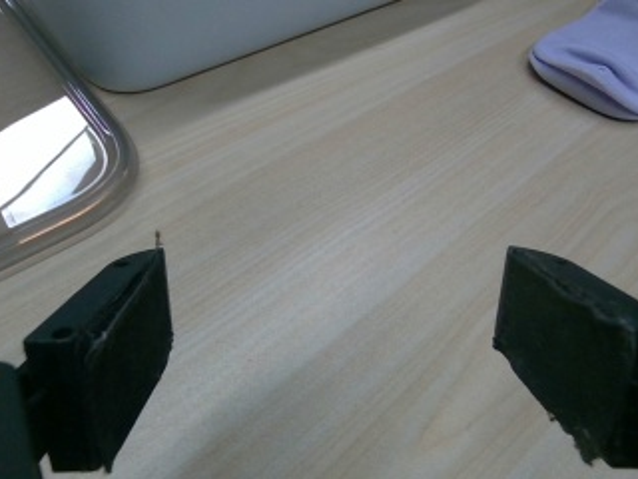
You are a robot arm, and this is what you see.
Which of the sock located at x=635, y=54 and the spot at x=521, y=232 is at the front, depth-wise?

The spot at x=521, y=232.

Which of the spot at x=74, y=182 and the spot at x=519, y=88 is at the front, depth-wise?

The spot at x=74, y=182.

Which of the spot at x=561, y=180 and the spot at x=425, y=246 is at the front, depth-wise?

The spot at x=425, y=246.

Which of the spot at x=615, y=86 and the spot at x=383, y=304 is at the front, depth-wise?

The spot at x=383, y=304.

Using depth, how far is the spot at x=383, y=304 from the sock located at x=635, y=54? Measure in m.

Around 0.234 m.

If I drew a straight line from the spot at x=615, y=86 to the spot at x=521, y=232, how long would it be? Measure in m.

Around 0.115 m.

